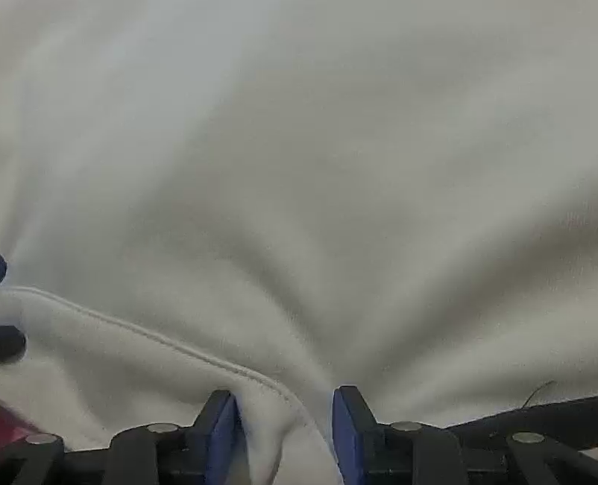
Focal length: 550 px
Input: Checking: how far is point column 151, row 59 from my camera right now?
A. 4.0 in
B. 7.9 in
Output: B
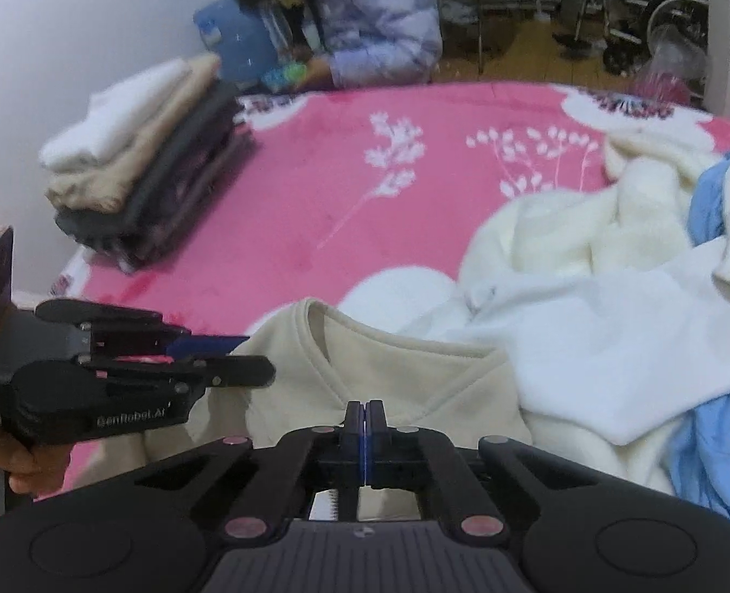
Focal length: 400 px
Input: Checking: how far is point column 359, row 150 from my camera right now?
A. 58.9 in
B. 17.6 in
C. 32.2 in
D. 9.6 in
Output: B
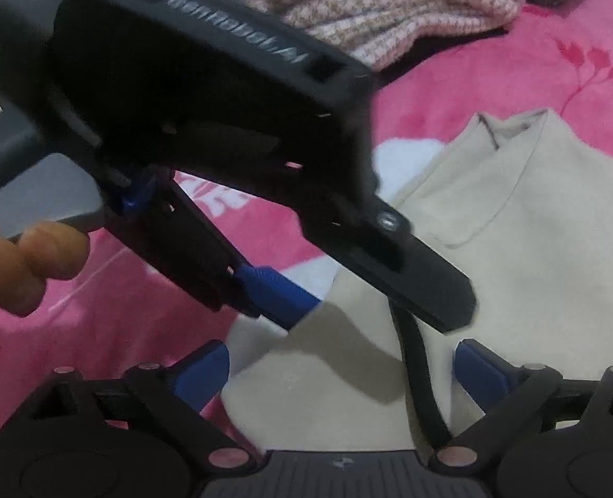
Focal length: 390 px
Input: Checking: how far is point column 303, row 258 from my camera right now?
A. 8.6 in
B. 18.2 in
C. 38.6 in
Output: A
